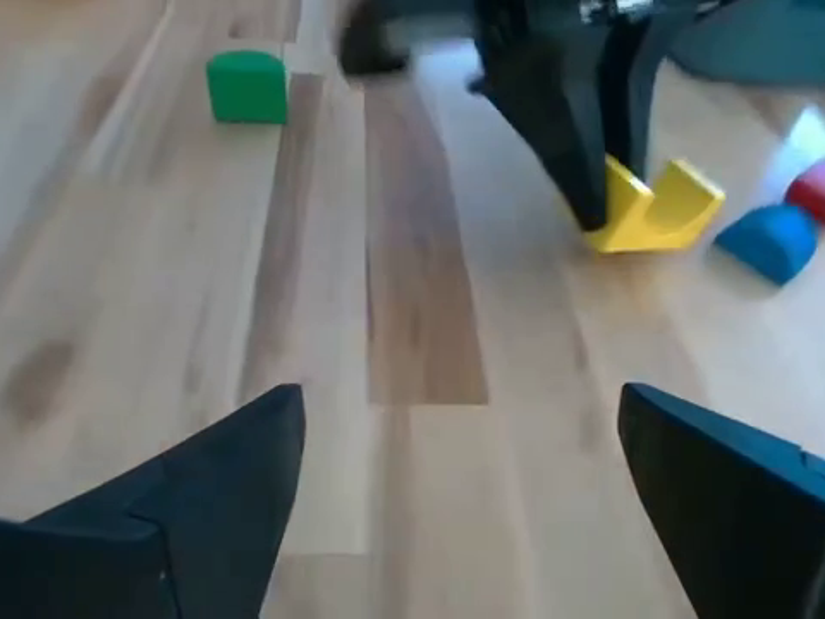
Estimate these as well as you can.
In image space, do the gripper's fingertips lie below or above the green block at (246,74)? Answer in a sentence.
The gripper's fingertips appear below the green block at (246,74) in the frame.
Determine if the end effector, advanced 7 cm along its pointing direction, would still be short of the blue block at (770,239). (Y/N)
Y
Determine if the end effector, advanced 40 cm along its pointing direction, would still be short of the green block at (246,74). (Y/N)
N
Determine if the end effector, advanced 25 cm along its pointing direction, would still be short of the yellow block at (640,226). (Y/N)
N
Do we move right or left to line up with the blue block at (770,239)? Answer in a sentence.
Aligning the TCP with the blue block at (770,239) requires a shift to the right.
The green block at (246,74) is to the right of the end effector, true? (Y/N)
N
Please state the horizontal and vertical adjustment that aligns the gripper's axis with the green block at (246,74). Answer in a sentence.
To center the green block at (246,74) on the tool axis, the gripper moves 9.5 cm to the left and 6.8 cm up.
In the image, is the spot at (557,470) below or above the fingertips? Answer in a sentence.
In the image, the spot at (557,470) is below the fingertips.
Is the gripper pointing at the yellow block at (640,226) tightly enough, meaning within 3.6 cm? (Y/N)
N
